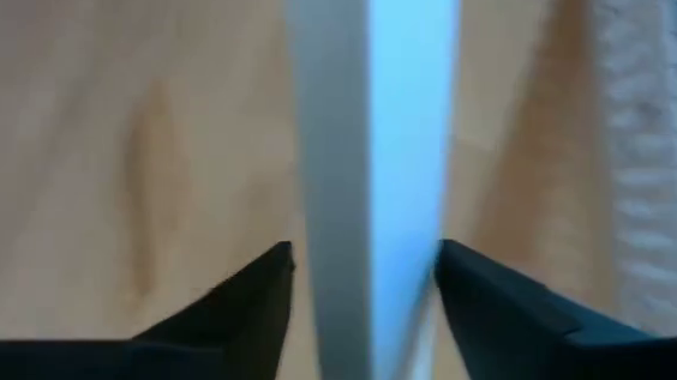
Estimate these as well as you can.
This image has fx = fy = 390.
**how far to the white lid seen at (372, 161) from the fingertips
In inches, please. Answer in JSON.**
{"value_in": 1.6}

